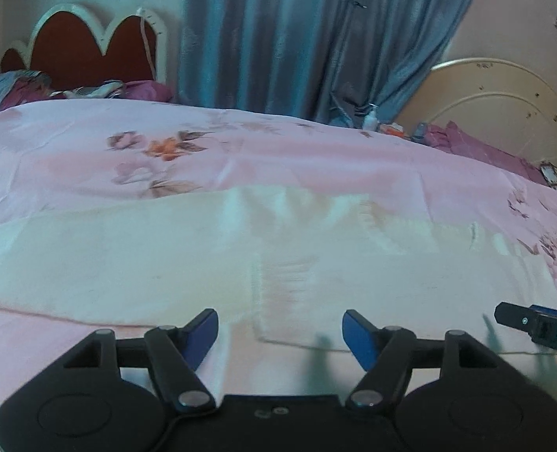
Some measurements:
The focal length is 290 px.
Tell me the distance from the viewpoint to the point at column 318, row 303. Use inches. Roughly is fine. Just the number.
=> 8
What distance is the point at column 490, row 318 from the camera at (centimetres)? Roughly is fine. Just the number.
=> 21
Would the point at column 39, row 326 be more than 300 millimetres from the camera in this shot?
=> no
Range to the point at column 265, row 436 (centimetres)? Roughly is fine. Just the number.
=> 5
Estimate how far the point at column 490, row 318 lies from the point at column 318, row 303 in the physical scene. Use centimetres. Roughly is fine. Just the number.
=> 17
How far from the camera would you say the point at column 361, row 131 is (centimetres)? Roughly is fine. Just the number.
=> 45
